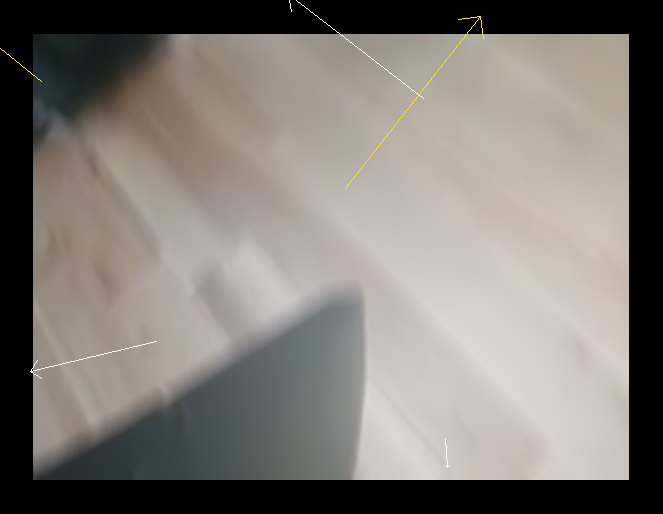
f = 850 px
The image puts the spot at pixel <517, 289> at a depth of 16.7 inches.
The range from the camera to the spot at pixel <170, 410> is 3.1 inches.
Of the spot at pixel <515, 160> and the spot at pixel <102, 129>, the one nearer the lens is the spot at pixel <515, 160>.
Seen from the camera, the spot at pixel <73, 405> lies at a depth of 20.9 inches.
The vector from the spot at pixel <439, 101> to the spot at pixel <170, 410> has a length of 17.8 inches.
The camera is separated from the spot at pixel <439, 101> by 20.1 inches.
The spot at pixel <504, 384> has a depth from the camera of 16.0 inches.
